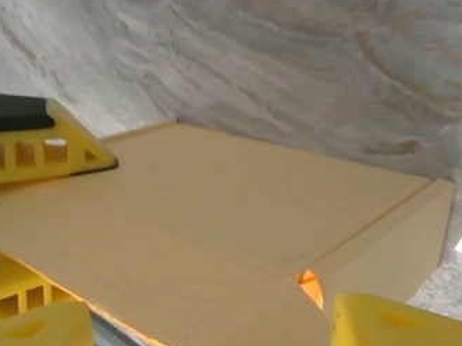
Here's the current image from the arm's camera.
<question>If the hand keeps moving straight where it points, how far until the fingertips are level with the box at (231,216)?</question>
<answer>Around 8.3 centimeters.</answer>
<question>What side-to-side motion aligns the claw with the box at (231,216)?</question>
<answer>Right by 0.8 centimeters.</answer>
